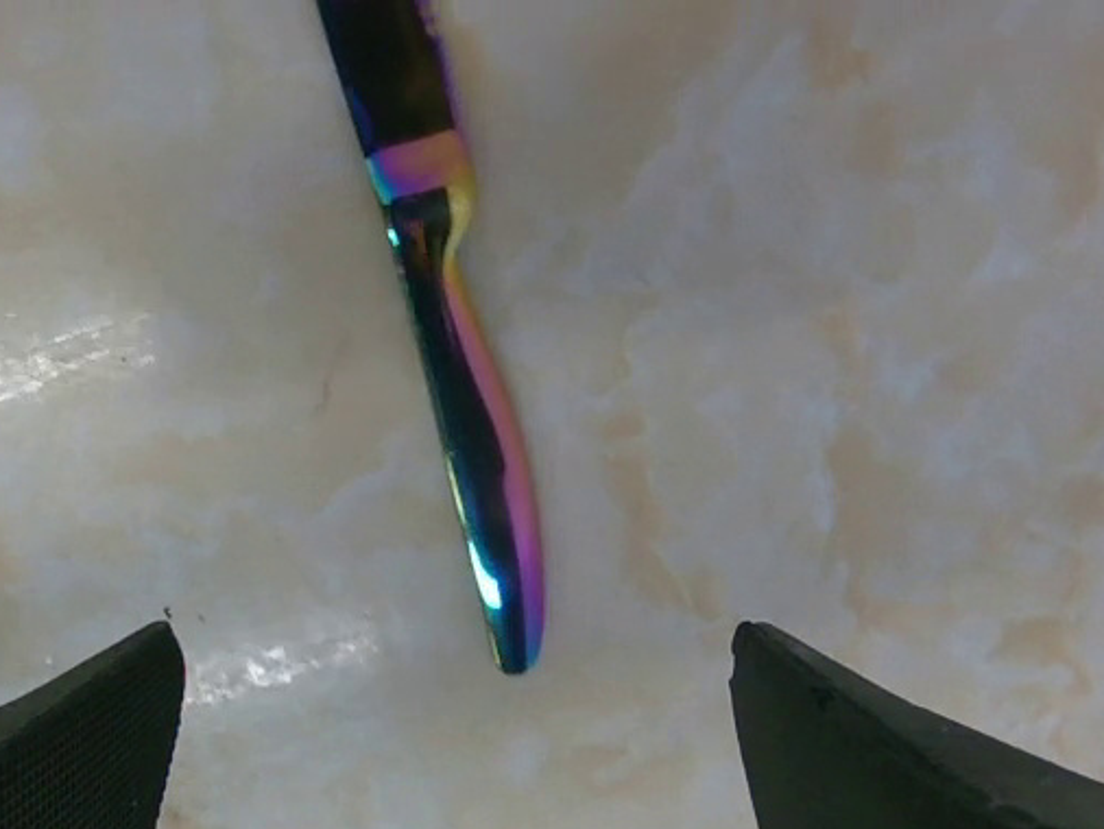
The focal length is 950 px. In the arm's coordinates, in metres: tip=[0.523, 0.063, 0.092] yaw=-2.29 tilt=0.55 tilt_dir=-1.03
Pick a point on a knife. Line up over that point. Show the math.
Knife: pixel (398, 164)
Going straight down, the gripper lands at: (404, 517)
Offset right in the image: about -0.001 m
Offset up in the image: about 0.072 m
Image right, in the arm's axes = (cos(yaw), sin(yaw)) = (cos(-2.29), sin(-2.29)) = (-0.659, -0.752)
Image up, in the arm's axes = (-sin(yaw), cos(yaw)) = (0.752, -0.659)
Move = offset right * image right + offset up * image up = -0.001 * (-0.659, -0.752) + 0.072 * (0.752, -0.659) = (0.055, -0.047) m
New position = tip + move = (0.523, 0.063) + (0.055, -0.047) = (0.578, 0.016) m
Length of the move = sqrt(0.055^2 + (-0.047)^2) = 0.072 m
Lined up already (within 0.02 m)? 0.072 >= 0.02, so no
